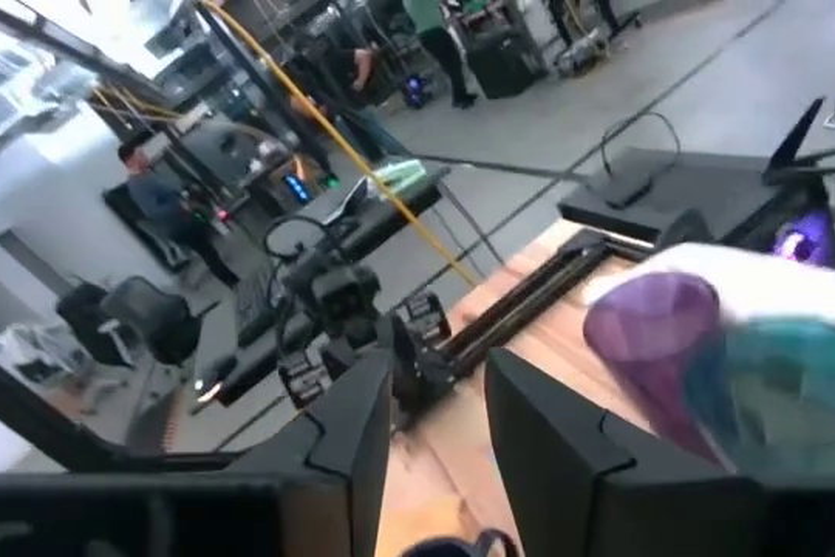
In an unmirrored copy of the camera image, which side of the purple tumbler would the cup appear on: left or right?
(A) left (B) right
B

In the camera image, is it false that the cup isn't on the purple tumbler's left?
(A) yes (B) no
B

